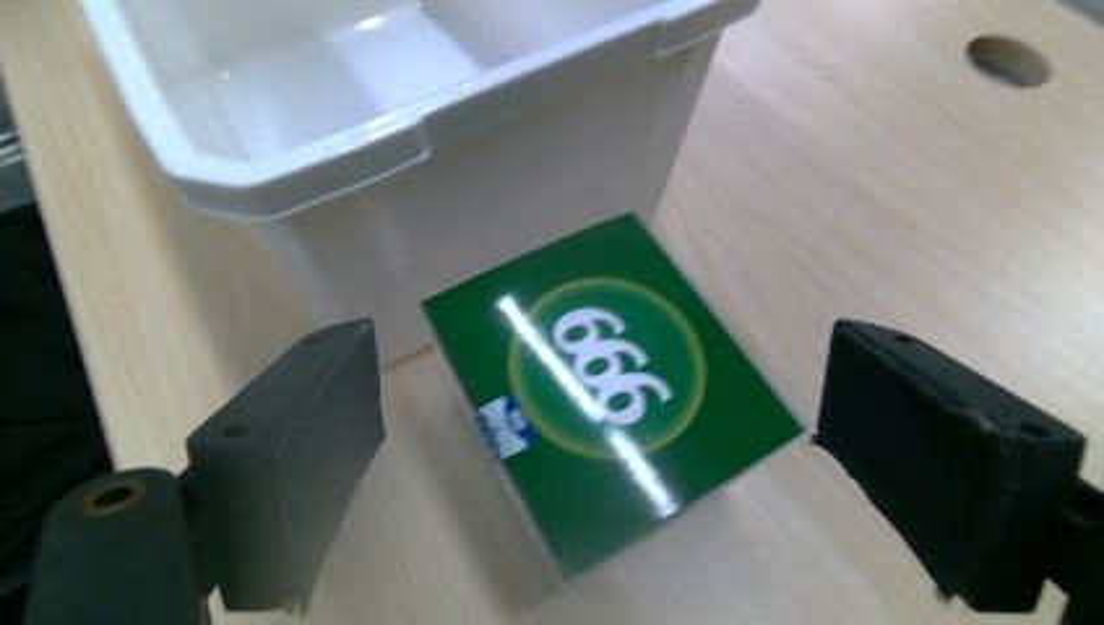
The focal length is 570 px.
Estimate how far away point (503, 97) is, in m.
0.143
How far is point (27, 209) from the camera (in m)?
0.372
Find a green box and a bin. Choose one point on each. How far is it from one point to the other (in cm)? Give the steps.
Green box: at (631, 412), depth ≈ 15.1 cm
Bin: at (423, 134), depth ≈ 13.7 cm
Gap in the image plane ≈ 8.7 cm
Depth gap = 15.1 − 13.7 = 1.4 cm
Straight-line distance = √(gap in the image plane² + depth gap²) = √(8.7² + 1.4²) = 8.8 cm
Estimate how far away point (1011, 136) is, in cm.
30.5
